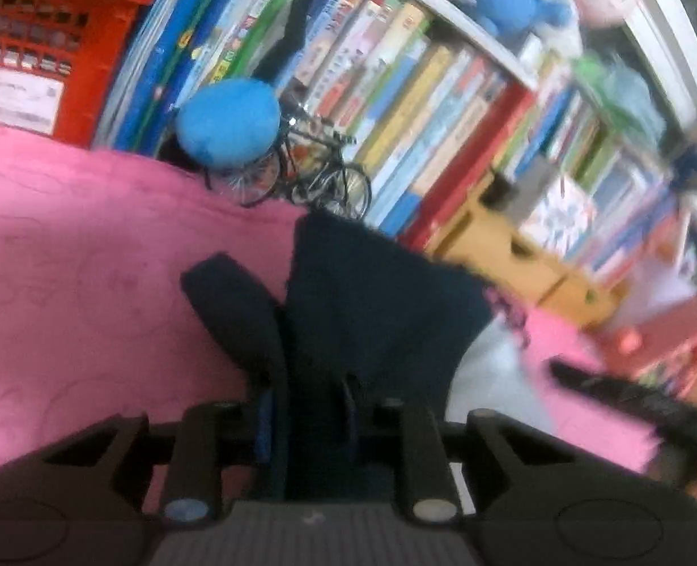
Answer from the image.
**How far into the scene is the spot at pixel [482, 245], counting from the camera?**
18.8 inches

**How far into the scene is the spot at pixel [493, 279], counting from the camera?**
20.4 inches

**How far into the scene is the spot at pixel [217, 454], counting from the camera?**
3.0 inches

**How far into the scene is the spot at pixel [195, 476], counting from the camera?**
2.7 inches

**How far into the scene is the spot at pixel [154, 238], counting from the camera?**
9.6 inches

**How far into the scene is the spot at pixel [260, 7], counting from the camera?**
9.9 inches

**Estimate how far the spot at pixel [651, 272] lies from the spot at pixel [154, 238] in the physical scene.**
31.3 inches

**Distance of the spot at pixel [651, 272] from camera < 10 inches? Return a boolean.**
False

